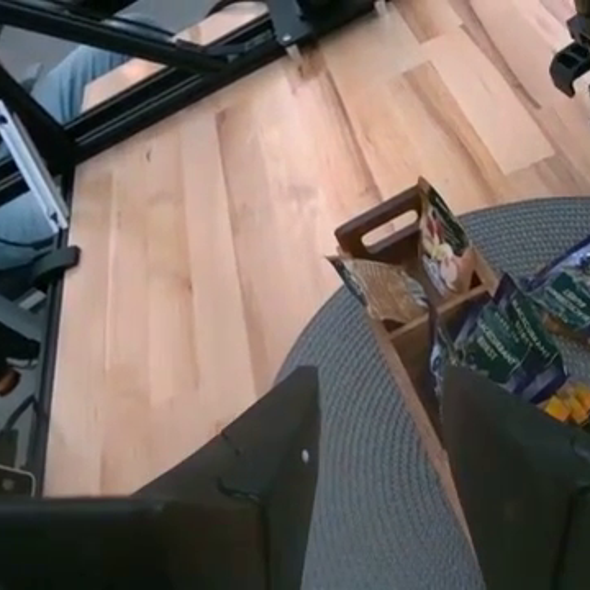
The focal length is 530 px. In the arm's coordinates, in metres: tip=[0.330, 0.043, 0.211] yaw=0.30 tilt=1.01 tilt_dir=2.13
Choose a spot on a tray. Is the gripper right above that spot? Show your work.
Tray: pixel (417, 335)
Where the gripper would land: (513, 553)
Error right in the picture ≈ -0.029 m
Error up in the picture ≈ 0.112 m
Picture right, in the arm's axes = (cos(yaw), sin(yaw)) = (cos(0.30), sin(0.30)) = (0.955, 0.296)
Picture up, in the arm's axes = (-sin(yaw), cos(yaw)) = (-0.296, 0.955)
Move = error right × picture right + error up × picture up = -0.029 × (0.955, 0.296) + 0.112 × (-0.296, 0.955) = (-0.061, 0.098) m
Target = tip + move = (0.330, 0.043) + (-0.061, 0.098) = (0.269, 0.141) m
Distance to move = √((-0.061)² + 0.098²) = 0.115 m
Lined up (within 0.02 m)? 0.115 ≥ 0.02, so no
